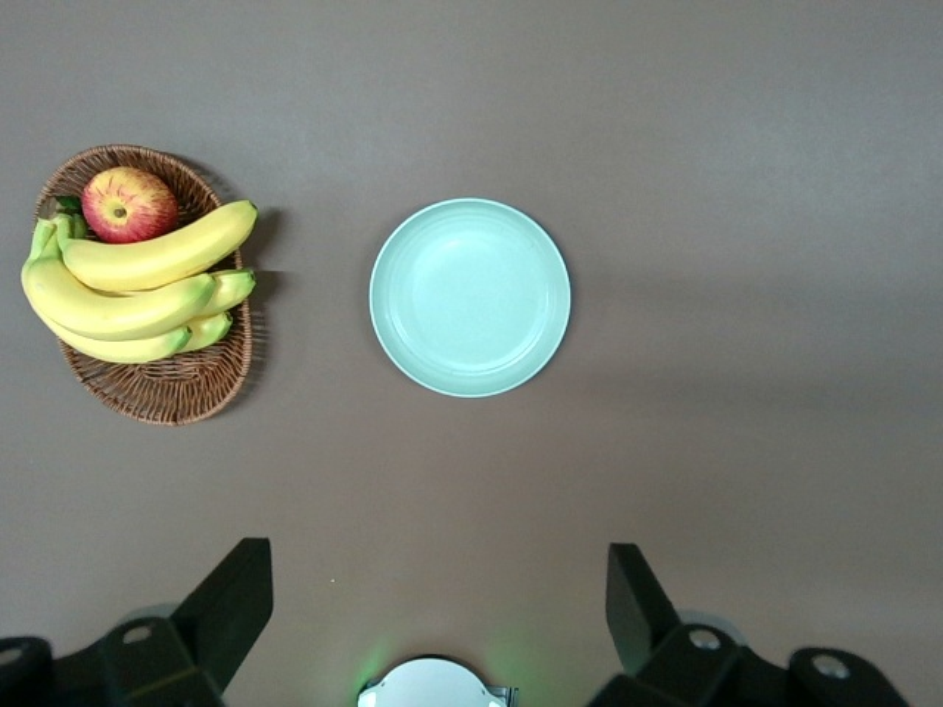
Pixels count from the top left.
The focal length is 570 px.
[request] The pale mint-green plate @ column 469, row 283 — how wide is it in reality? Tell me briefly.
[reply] About 19.8 cm, judging by the image.
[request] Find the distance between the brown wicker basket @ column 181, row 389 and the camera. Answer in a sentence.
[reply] I'd say 61.3 cm.
